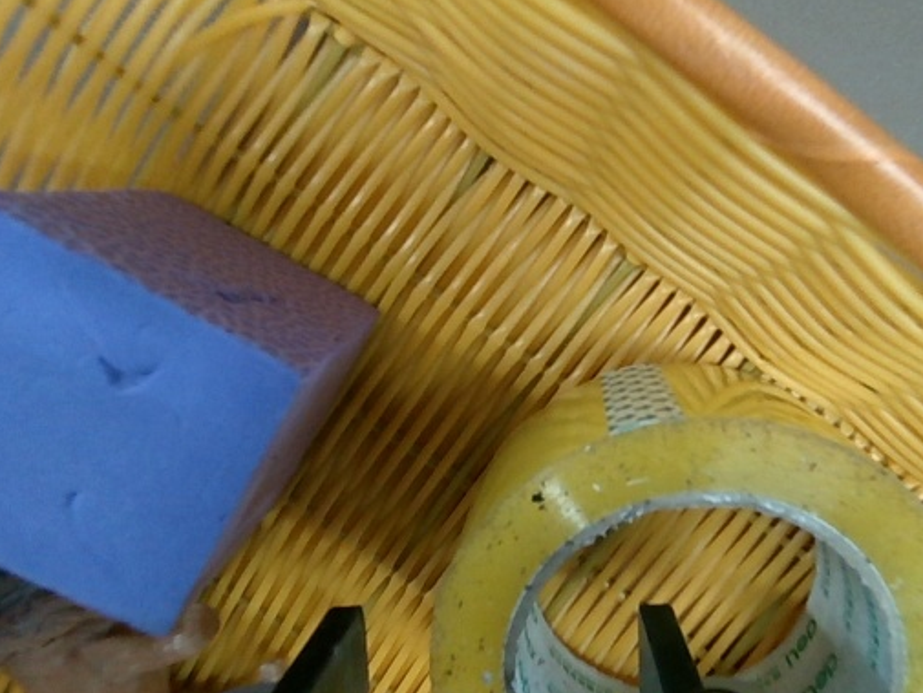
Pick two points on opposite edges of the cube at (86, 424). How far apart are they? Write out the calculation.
Physical size ≈ 8.2 cm
Edges: (10, 571), (200, 208)
Size in pixels = √((200 − 10)² + (571 − 208)²) = 410 px
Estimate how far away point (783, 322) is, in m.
0.15
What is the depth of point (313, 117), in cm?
16.3
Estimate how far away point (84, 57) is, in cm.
14.3
